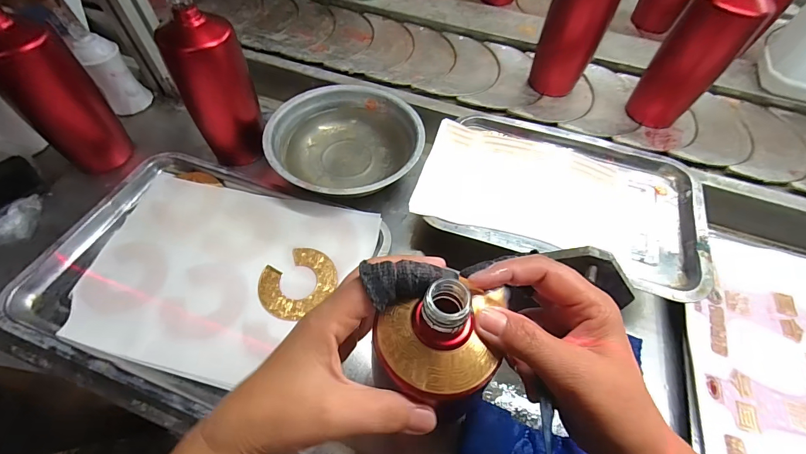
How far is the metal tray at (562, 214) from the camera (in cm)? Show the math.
Edges: (416, 181), (714, 271)
Real span: about 37.7 cm
Apparent span = sqrt((714 - 416)^2 + (271 - 181)^2) = 311 px
Focal length: about 370 px
Depth = focal length * real span / apparent span = 370 * 37.7 / 311 = 44.9 cm
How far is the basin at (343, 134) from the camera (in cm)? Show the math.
Edges: (262, 141), (425, 141)
Real span: about 21.7 cm
Apparent span = 425 - 262 = 163 px
Depth = focal length * real span / apparent span = 370 * 21.7 / 163 = 49.3 cm
